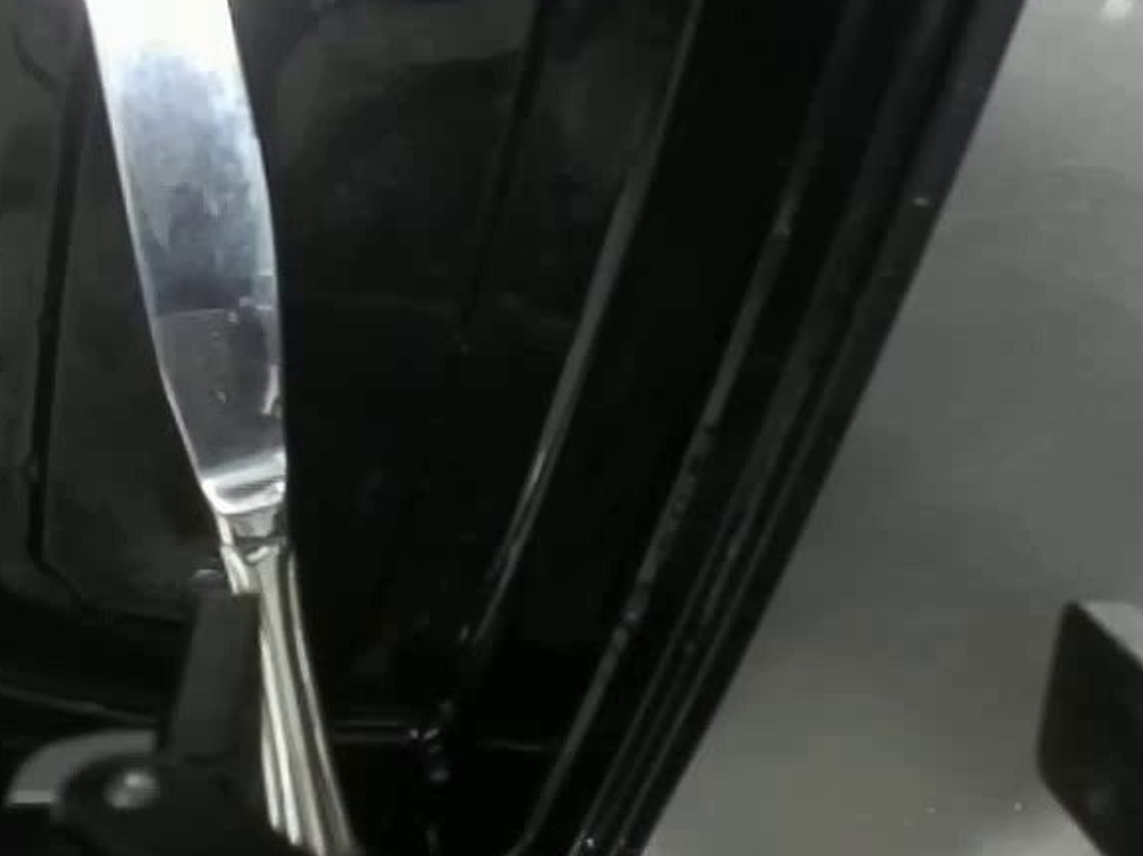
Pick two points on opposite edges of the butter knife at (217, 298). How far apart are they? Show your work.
True size ≈ 1.9 cm
Edge pixels: (147, 315), (278, 285)
Size in pixels = sqrt((278 - 147)^2 + (315 - 285)^2) = 134 px
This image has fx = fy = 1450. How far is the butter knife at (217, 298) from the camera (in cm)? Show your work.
Distance from the camera = focal length * true size / size in pixels = 1450 * 1.9 / 134 = 20.6 cm
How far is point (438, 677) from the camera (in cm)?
27.9
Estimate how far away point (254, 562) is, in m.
0.219
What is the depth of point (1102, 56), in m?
0.221
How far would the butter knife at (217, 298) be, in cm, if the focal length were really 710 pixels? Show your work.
Distance from the camera = focal length * true size / size in pixels = 710 * 1.9 / 134 = 10.1 cm
